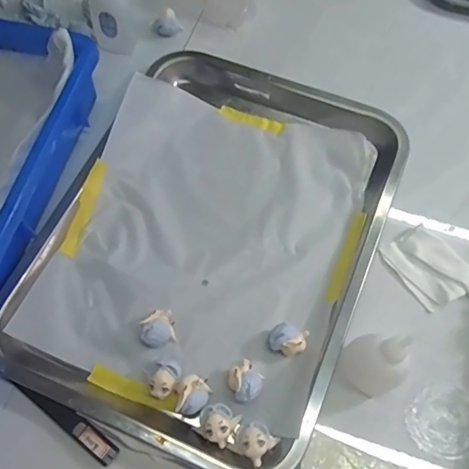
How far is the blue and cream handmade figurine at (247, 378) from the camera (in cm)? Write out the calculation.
Opposite edges: (231, 367), (257, 396)
Actual size: about 2.9 cm
Size in pixels = sqrt((257 - 231)^2 + (396 - 367)^2) = 39 px
Focal length: about 460 px
Depth = focal length * actual size / size in pixels = 460 * 2.9 / 39 = 34.2 cm
